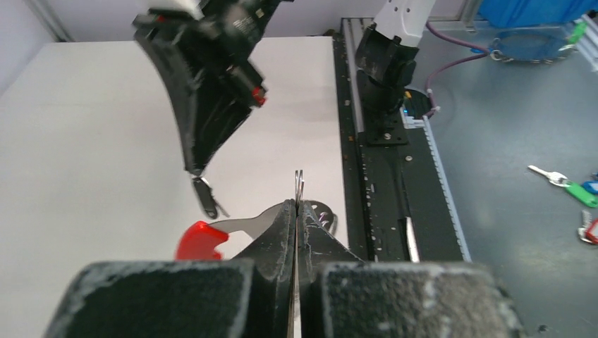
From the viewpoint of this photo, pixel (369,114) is 21.8 in away.
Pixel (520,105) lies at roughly 22.3 in from the camera.
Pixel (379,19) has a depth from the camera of 17.8 in.
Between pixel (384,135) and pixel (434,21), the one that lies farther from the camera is pixel (434,21).
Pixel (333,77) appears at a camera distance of 25.0 in.
